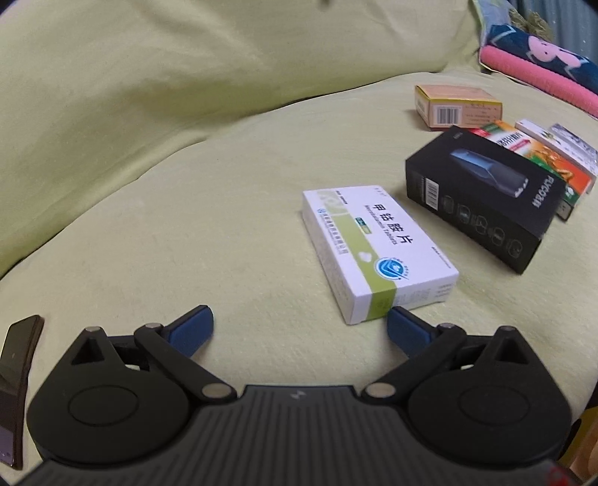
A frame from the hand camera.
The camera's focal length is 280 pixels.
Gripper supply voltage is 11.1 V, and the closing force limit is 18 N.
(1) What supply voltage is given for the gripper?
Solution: 11.1 V
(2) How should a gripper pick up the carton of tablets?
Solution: Grip opposite sides gently, without crushing it.
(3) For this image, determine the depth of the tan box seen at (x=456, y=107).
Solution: 275 mm
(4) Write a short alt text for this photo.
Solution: A robot gripper reaches towards several small boxes lying on a pale yellow-green cloth surface.
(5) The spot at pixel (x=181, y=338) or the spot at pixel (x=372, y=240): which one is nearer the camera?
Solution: the spot at pixel (x=181, y=338)
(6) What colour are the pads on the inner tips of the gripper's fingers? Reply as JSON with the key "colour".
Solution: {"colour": "blue"}
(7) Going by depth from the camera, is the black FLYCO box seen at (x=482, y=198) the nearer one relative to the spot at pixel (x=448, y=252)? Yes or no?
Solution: yes
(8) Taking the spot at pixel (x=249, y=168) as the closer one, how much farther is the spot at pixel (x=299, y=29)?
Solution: 89 mm
